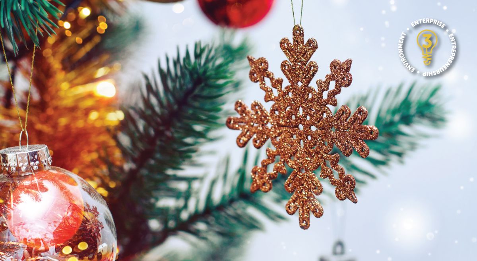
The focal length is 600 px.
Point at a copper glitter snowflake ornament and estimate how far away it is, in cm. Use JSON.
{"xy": [302, 128], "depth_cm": 30.6}
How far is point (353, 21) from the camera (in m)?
0.440
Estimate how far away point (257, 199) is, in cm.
32.2
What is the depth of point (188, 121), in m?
0.307
